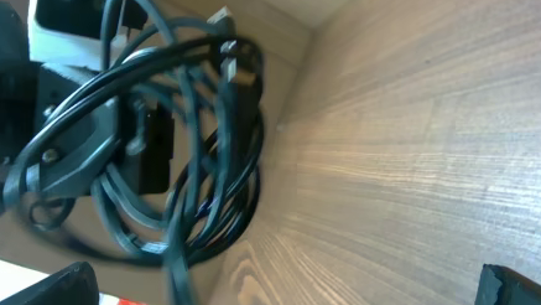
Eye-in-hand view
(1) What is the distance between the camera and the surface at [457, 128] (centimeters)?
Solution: 36.6 centimeters
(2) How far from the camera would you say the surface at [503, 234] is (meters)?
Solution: 0.278 meters
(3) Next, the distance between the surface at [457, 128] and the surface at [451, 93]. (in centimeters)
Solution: 4.6 centimeters
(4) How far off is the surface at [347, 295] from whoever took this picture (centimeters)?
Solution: 43.7 centimeters
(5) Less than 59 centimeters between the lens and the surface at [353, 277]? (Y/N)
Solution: Y
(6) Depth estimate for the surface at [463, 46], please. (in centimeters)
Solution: 40.2 centimeters
